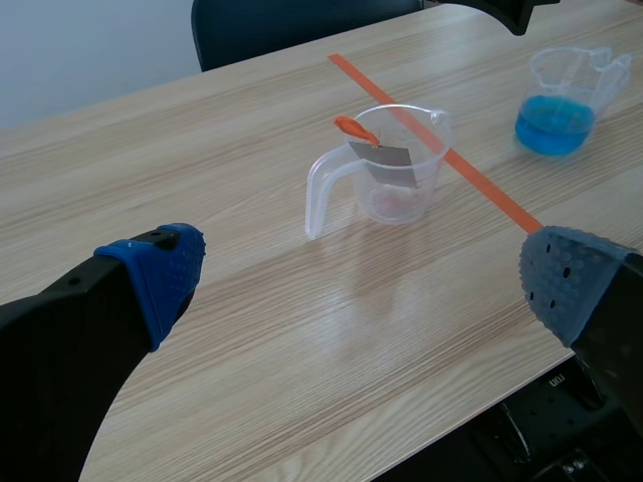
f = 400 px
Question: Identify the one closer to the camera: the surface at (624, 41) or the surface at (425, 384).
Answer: Closer: the surface at (425, 384)

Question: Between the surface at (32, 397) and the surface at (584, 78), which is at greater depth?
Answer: It would be the surface at (584, 78).

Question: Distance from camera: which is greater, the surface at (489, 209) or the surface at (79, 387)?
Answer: The surface at (489, 209).

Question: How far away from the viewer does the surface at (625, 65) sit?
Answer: Around 42.0 cm.

